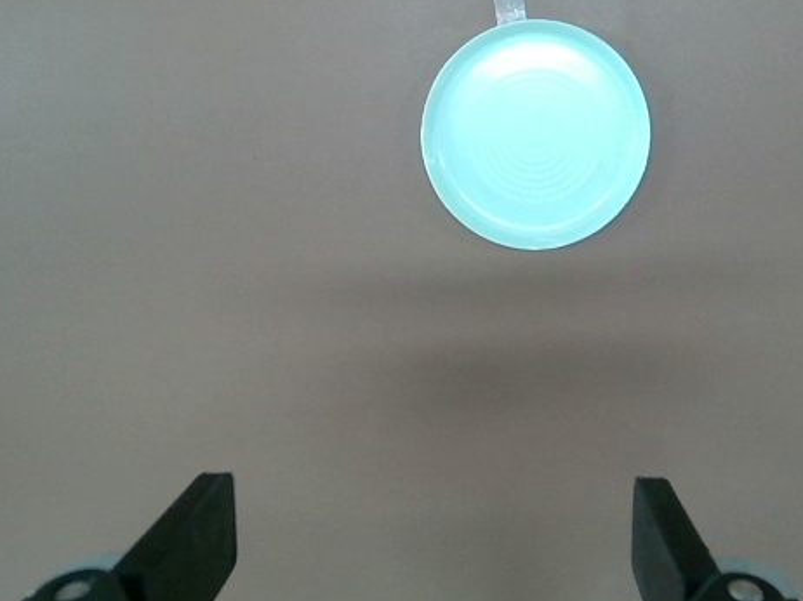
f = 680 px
Operator: 40 cm wide hole, the plate pass or not
[1] Yes
[2] No
Robot: 1
Operator: From this vantage point, how far off is the plate?
[1] 97 cm
[2] 55 cm
[3] 31 cm
[4] 18 cm
Robot: 2
